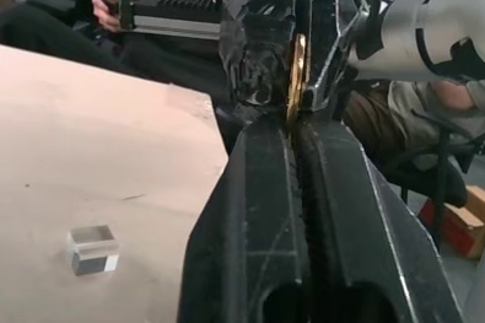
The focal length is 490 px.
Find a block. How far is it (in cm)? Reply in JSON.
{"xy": [93, 253], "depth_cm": 32.9}
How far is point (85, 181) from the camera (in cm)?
42.3
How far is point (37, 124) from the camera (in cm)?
48.7
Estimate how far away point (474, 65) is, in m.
0.28
